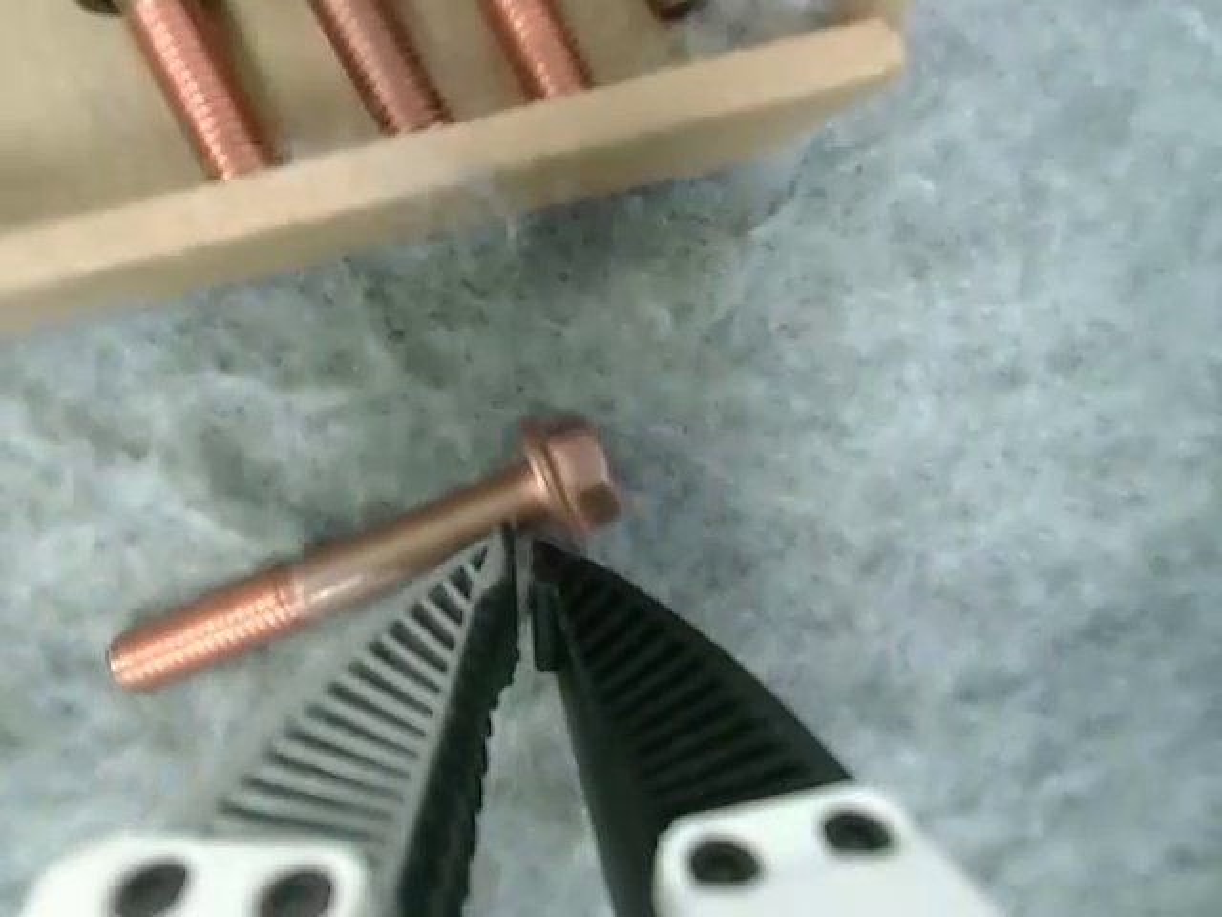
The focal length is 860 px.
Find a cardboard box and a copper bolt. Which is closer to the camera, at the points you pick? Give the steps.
Cardboard box: pixel (480, 170), depth: about 9.1 cm
Copper bolt: pixel (365, 566), depth: about 12.0 cm
Depths: 9.1 < 12.0
Answer: cardboard box
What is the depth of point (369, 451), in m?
0.12
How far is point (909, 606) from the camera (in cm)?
13.4
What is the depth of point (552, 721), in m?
0.13
